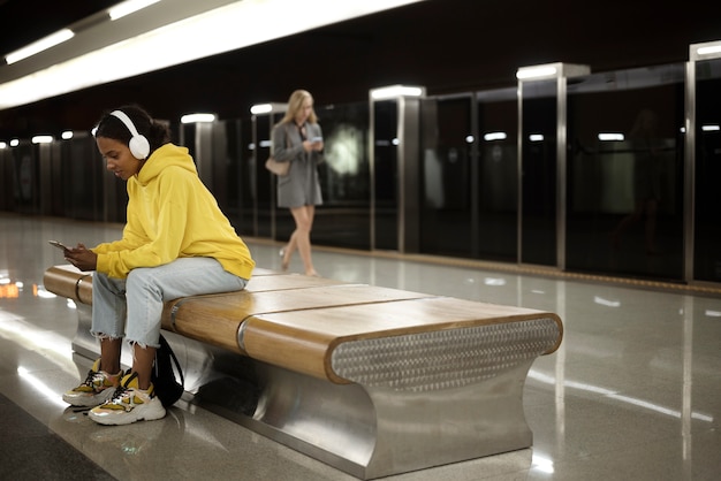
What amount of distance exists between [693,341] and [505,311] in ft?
9.24

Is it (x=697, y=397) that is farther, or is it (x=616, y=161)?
(x=616, y=161)

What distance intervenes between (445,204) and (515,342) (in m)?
9.48

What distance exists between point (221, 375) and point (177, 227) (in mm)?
764

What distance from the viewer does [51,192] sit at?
27766 millimetres

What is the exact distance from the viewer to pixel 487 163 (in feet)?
41.5

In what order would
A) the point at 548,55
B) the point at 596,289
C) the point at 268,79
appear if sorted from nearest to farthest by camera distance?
1. the point at 596,289
2. the point at 548,55
3. the point at 268,79

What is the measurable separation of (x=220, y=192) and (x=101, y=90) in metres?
4.86

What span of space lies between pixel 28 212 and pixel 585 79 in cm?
2270

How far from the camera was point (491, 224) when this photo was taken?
12734 millimetres

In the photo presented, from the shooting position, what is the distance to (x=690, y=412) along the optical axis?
4.43m

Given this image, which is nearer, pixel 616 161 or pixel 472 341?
pixel 472 341

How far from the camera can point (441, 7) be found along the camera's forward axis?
476 inches

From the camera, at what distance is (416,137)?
13.2m

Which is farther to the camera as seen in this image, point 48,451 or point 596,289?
point 596,289

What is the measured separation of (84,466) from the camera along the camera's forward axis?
3.66 m

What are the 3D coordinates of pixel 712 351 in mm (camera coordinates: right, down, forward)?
(2159, 682, 5863)

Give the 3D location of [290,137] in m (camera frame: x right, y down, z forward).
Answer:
(-0.73, -1.09, 10.07)

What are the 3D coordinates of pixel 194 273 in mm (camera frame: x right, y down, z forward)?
(-789, 156, 4527)

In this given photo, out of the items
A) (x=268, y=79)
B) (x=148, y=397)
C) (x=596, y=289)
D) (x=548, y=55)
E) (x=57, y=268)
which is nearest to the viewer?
(x=148, y=397)

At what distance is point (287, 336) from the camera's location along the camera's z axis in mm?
3570

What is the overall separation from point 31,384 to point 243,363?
1387mm

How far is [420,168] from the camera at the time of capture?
43.8ft
